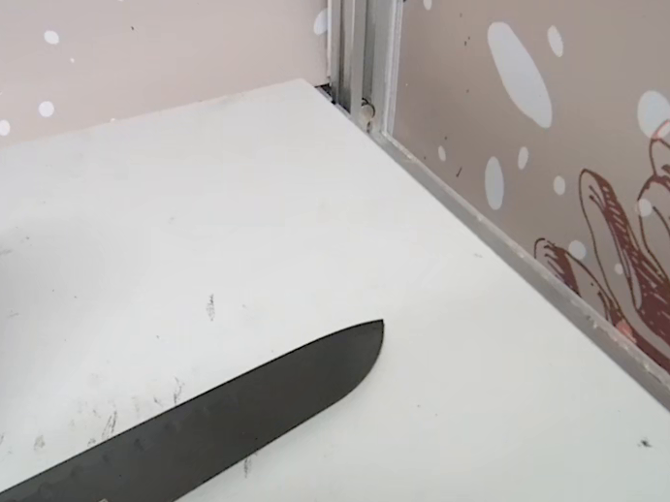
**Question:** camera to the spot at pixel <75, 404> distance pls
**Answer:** 25.3 centimeters

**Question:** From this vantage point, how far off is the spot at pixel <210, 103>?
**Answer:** 48.9 centimeters

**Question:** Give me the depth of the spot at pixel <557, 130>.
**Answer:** 36.6 centimeters

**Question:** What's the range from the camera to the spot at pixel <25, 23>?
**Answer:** 39.3 centimeters

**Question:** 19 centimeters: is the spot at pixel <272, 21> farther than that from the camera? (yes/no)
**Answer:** yes

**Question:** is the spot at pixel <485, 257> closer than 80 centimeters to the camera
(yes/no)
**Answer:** yes

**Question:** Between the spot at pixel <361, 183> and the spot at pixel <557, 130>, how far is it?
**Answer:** 11.2 centimeters

